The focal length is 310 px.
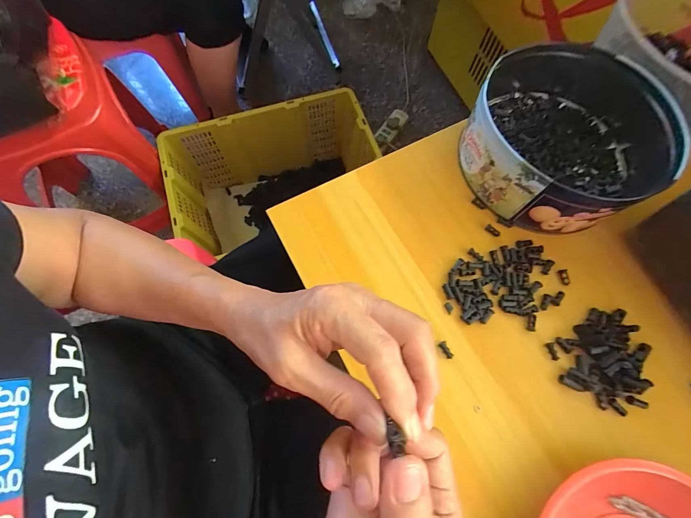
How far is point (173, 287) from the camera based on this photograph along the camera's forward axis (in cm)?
25.3

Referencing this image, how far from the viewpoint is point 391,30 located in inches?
44.62

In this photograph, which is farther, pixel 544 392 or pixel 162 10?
pixel 162 10

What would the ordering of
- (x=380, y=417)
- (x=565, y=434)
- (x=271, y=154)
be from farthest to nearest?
(x=271, y=154) > (x=565, y=434) > (x=380, y=417)

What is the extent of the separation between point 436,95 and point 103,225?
1.089 meters

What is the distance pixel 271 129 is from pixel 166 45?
0.915 ft

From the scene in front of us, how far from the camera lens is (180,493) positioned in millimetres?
254

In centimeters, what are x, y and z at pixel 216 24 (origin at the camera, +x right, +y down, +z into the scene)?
(-29.9, -54.4, 72.6)

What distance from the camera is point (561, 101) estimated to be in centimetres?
38.5

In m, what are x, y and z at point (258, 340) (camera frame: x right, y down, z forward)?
(-0.053, 0.049, 0.190)

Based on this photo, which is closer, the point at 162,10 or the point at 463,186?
the point at 463,186

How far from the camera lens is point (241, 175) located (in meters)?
0.900

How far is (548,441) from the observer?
0.279 meters

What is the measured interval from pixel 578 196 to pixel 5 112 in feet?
2.529

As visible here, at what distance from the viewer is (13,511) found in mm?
147

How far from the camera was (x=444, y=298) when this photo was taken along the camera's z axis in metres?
0.318

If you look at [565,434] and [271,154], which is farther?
[271,154]

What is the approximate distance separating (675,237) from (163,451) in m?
0.483

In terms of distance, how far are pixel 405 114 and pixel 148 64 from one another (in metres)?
0.864

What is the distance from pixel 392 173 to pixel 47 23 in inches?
26.10

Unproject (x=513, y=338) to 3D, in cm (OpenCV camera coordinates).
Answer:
(16.5, 7.8, 30.7)

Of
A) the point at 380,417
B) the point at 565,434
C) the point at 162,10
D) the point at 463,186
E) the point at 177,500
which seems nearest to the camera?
the point at 380,417

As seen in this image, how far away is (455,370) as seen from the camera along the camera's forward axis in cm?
29.6
